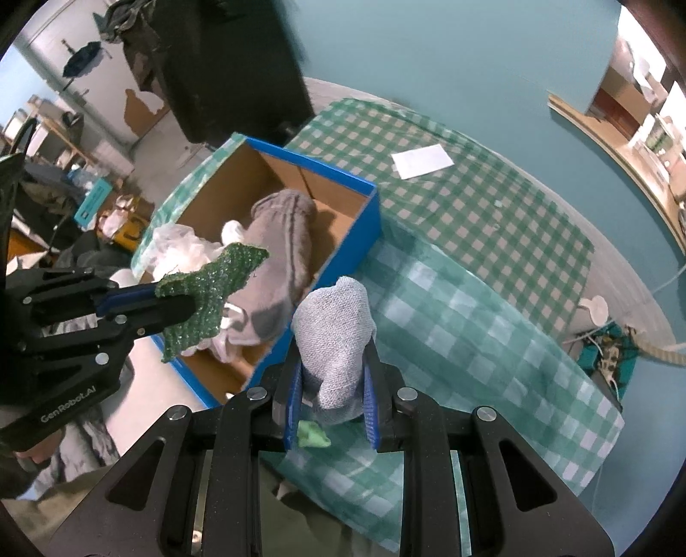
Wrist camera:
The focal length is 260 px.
Check whether point (390, 428) lies at a greater depth than point (344, 139). no
Where along the depth axis is point (403, 308), counting from the camera? 13.3 inches
How far from the camera would you say point (283, 166) is? 14.2 inches
What's the camera depth reading for point (495, 229)? 26.5 inches
depth of point (548, 341) 10.9 inches
From the camera, how far is point (138, 106)? 66.2 inches
Determine the distance from point (138, 106) to point (495, 229). 121.0 inches
